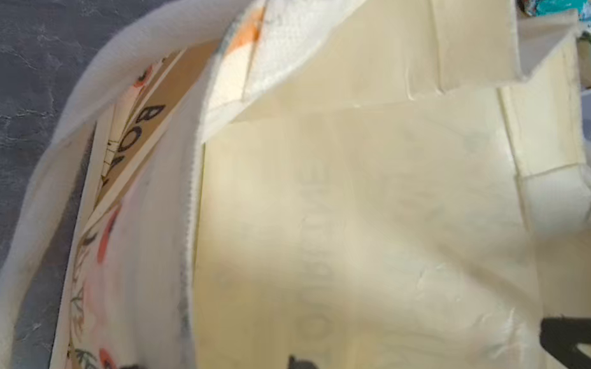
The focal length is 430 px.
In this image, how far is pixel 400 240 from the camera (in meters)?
0.29

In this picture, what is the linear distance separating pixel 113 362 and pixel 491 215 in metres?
0.24

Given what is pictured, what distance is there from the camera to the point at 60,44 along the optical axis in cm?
32.1

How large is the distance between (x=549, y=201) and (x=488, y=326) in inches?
2.98

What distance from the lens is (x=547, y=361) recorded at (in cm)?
28.4

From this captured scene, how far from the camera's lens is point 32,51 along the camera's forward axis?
0.999 feet

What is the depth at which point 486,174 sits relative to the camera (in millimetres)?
279

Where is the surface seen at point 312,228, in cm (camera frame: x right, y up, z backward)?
(0.8, -2.5, -28.7)

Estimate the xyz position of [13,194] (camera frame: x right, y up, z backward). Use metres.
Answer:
(-0.208, -0.008, -0.283)

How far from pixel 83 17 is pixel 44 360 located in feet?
0.85

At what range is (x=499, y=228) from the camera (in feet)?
0.94

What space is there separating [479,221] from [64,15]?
0.34 metres

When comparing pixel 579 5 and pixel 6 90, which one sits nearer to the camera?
pixel 6 90

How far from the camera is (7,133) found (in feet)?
0.93

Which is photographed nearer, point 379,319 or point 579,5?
point 379,319

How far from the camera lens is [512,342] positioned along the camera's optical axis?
28.7cm

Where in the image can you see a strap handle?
(13, 301)
